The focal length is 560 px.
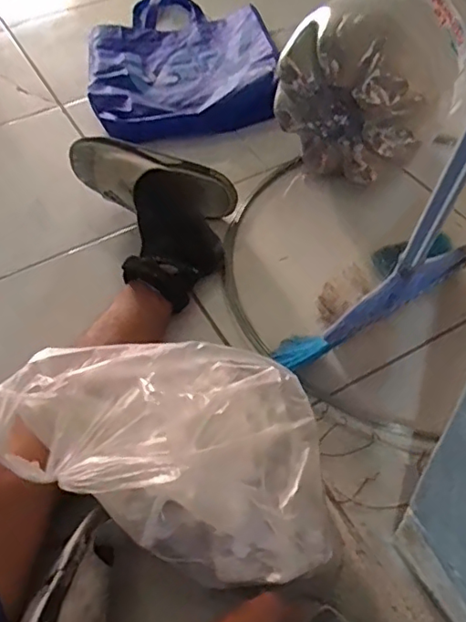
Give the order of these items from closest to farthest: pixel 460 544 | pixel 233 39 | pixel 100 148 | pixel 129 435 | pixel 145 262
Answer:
pixel 460 544 < pixel 129 435 < pixel 145 262 < pixel 100 148 < pixel 233 39

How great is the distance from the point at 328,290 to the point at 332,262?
0.085 meters

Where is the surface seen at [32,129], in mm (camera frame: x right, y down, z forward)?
(-396, -359, 1133)

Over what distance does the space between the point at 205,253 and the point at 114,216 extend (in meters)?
0.176

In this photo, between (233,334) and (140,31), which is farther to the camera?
(140,31)

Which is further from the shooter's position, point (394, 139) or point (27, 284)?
point (27, 284)

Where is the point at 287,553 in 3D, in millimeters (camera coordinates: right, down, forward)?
(42, 188, 426)

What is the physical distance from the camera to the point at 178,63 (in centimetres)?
119.3

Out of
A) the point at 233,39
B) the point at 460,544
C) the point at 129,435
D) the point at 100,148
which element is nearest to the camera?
the point at 460,544

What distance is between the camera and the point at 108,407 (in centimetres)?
45.9

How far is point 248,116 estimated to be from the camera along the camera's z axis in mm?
1025

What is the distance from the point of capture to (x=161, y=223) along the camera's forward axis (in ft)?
2.487

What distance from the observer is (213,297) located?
29.47 inches

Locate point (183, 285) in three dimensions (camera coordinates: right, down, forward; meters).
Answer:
(-0.064, -0.032, 0.735)

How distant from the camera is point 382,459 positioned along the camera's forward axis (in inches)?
22.98

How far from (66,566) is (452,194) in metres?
0.433

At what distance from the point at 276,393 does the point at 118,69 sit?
86.2 cm

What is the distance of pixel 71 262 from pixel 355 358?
0.444 m

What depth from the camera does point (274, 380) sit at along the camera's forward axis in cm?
50.4

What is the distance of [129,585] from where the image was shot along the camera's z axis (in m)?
0.516

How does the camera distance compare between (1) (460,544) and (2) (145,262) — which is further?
(2) (145,262)

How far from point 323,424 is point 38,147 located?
864 mm

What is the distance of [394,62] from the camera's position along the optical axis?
2.305 ft
